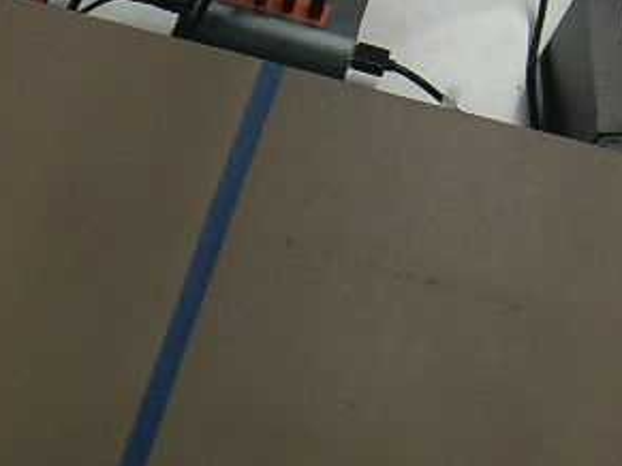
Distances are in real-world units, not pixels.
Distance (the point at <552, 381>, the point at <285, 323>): 109 millimetres
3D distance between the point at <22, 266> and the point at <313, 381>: 130 millimetres
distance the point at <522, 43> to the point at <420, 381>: 245 millimetres
